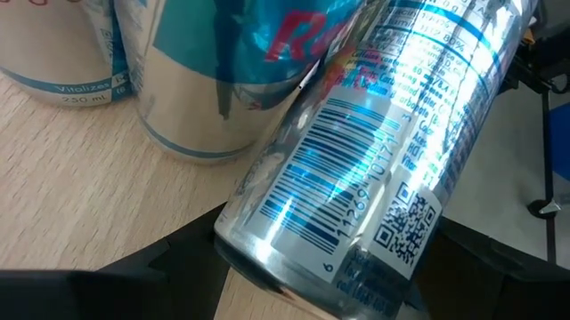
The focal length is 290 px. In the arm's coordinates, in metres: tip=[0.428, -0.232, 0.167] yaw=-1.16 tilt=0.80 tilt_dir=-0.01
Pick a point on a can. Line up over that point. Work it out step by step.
Can: pixel (327, 221)
Going straight down, the gripper lands at: (314, 213)
Gap right in the image ≈ -0.014 m, after correcting for the viewing angle (in raw pixels, the point is right of the landing spot)
Gap up in the image ≈ -0.010 m
Image right, in the arm's axes = (cos(yaw), sin(yaw)) = (cos(-1.16), sin(-1.16)) = (0.399, -0.917)
Image up, in the arm's axes = (-sin(yaw), cos(yaw)) = (0.917, 0.399)
Move = gap right · image right + gap up · image up = -0.014 · (0.399, -0.917) + (-0.010) · (0.917, 0.399) = (-0.015, 0.009) m
New position = tip + move = (0.428, -0.232) + (-0.015, 0.009) = (0.413, -0.223) m
Distance to move = √((-0.015)² + 0.009²) = 0.017 m
Lined up already (within 0.02 m)? 0.017 < 0.02, so yes
